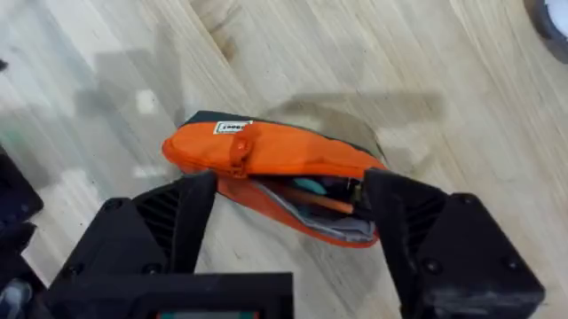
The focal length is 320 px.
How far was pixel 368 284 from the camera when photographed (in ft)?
1.274

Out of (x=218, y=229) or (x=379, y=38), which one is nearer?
(x=379, y=38)

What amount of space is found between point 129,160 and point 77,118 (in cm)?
7.7

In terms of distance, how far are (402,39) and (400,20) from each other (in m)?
0.019

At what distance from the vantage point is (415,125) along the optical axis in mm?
356

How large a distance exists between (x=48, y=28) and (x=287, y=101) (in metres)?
0.282

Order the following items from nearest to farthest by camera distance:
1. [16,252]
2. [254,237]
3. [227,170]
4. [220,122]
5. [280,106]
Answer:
[16,252]
[227,170]
[220,122]
[280,106]
[254,237]

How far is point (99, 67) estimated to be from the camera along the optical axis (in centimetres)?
36.8

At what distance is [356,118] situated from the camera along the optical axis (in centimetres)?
35.9

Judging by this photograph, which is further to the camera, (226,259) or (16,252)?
(226,259)

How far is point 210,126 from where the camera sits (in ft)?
1.097

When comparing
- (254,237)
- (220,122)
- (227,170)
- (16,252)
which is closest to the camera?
(16,252)

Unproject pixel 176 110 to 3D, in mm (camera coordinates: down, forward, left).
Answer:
(-51, 370, 128)

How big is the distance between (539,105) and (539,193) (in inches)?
3.86

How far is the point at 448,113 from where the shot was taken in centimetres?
35.2

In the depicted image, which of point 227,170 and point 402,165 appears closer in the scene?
point 227,170

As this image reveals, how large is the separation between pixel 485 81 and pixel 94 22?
0.432 meters

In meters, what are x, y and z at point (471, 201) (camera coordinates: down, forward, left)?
(0.020, 0.135, -0.076)

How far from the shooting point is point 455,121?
0.353m

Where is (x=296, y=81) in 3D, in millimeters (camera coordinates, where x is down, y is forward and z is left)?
(-81, 357, -10)

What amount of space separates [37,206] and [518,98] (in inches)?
22.23

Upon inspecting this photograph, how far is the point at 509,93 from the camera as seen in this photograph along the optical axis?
1.133 ft

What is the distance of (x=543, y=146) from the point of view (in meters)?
0.351
